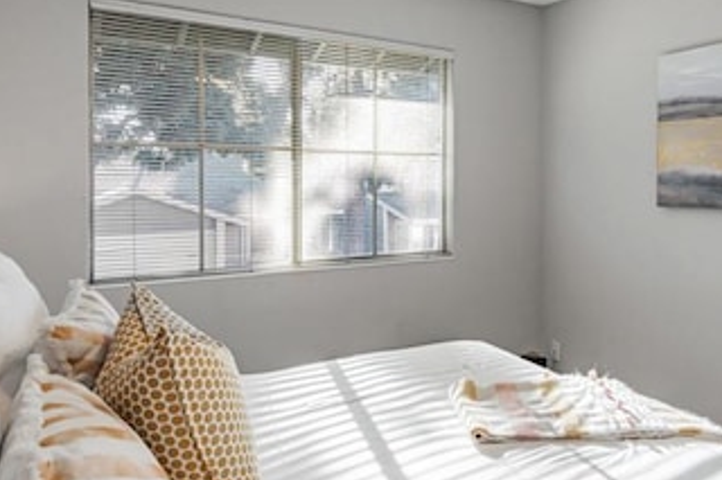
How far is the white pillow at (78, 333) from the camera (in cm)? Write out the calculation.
Endpoints: (98, 290), (60, 374)
Actual size ~ 21.4 cm
Apparent size = sqrt((98 - 60)**2 + (374 - 290)**2) = 92 px
Focal length ~ 600 px
Depth = focal length * actual size / apparent size = 600 * 21.4 / 92 = 139.6 cm
